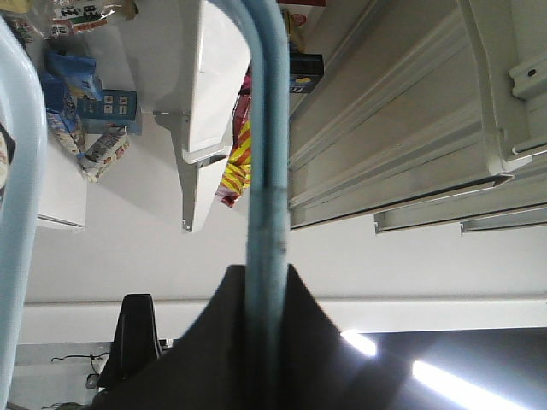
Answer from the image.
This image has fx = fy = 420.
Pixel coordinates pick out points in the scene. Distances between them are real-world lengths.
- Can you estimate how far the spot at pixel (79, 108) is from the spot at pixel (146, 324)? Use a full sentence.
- The spot at pixel (79, 108) lies at a distance from the spot at pixel (146, 324) of about 32.6 inches.
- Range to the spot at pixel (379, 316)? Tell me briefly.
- The depth of the spot at pixel (379, 316) is 55.5 inches.
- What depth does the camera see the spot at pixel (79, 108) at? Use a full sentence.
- The spot at pixel (79, 108) is at a depth of 41.4 inches.
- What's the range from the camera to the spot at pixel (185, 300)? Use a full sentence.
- In camera coordinates, the spot at pixel (185, 300) has a depth of 51.8 inches.
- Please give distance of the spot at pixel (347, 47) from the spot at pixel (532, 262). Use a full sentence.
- Measured in 3D, the distance from the spot at pixel (347, 47) to the spot at pixel (532, 262) is 47.7 inches.
